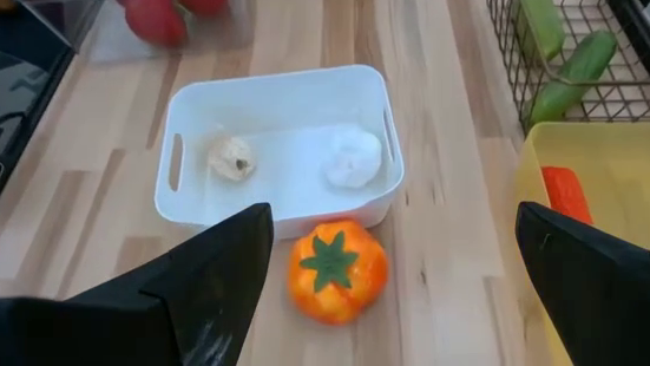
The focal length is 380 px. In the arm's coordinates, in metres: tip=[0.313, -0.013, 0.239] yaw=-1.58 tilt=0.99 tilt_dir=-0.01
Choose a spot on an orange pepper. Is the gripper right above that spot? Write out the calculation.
Orange pepper: pixel (337, 269)
Where the gripper would land: (375, 354)
Gap right in the image ~ -0.027 m
Gap up in the image ~ 0.048 m
Image right, in the arm's axes = (cos(yaw), sin(yaw)) = (cos(-1.58), sin(-1.58)) = (-0.009, -1.000)
Image up, in the arm's axes = (-sin(yaw), cos(yaw)) = (1.000, -0.009)
Move = gap right * image right + gap up * image up = -0.027 * (-0.009, -1.000) + 0.048 * (1.000, -0.009) = (0.048, 0.027) m
Target = tip + move = (0.313, -0.013) + (0.048, 0.027) = (0.361, 0.014) m
Length of the move = sqrt(0.048**2 + 0.027**2) = 0.055 m
Lined up (within 0.02 m)? 0.055 >= 0.02, so no
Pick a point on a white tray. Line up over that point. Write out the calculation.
White tray: pixel (271, 89)
Where the gripper would land: (375, 354)
Gap right in the image ~ -0.100 m
Gap up in the image ~ 0.230 m
Image right, in the arm's axes = (cos(yaw), sin(yaw)) = (cos(-1.58), sin(-1.58)) = (-0.009, -1.000)
Image up, in the arm's axes = (-sin(yaw), cos(yaw)) = (1.000, -0.009)
Move = gap right * image right + gap up * image up = -0.100 * (-0.009, -1.000) + 0.230 * (1.000, -0.009) = (0.231, 0.098) m
Target = tip + move = (0.313, -0.013) + (0.231, 0.098) = (0.544, 0.085) m
Length of the move = sqrt(0.231**2 + 0.098**2) = 0.251 m
Lined up before the move (within 0.02 m)? 0.251 >= 0.02, so no
